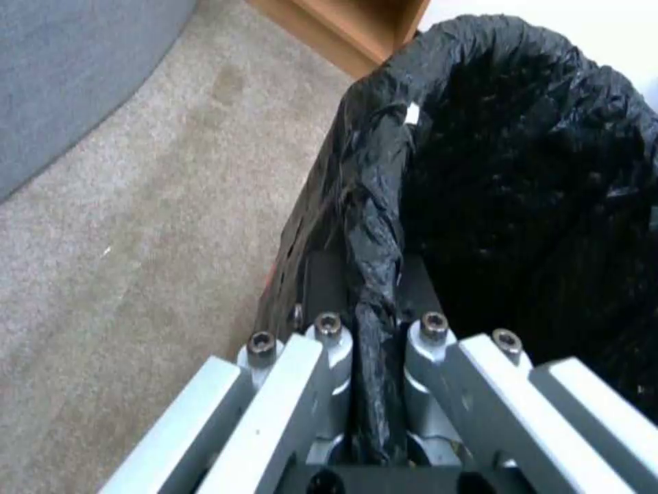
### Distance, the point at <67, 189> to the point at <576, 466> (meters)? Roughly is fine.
0.49 meters

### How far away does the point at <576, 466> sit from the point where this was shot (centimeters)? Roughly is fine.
5 centimeters

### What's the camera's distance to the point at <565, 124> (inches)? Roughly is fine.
7 inches

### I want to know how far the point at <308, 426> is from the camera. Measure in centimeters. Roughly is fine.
7 centimeters

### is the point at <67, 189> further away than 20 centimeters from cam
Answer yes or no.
Yes

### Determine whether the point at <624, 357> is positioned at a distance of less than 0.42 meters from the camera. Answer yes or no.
Yes

